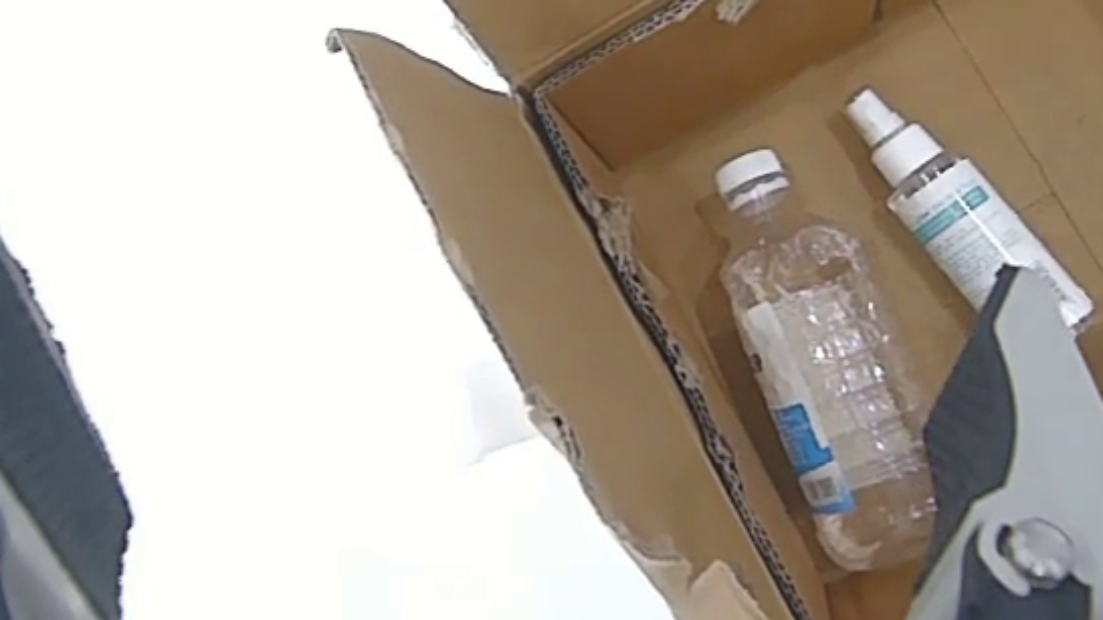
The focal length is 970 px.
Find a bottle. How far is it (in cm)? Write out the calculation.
Pixel: (809, 312)
Edges: (749, 152), (902, 564)
Apparent span = sqrt((902 - 749)^2 + (564 - 152)^2) = 439 px
Real span ≈ 18.6 cm
Distance from the camera = focal length * real span / apparent span = 970 * 18.6 / 439 = 41.1 cm
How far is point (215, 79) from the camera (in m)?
0.569
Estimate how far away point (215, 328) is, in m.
0.547
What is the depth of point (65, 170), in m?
0.589
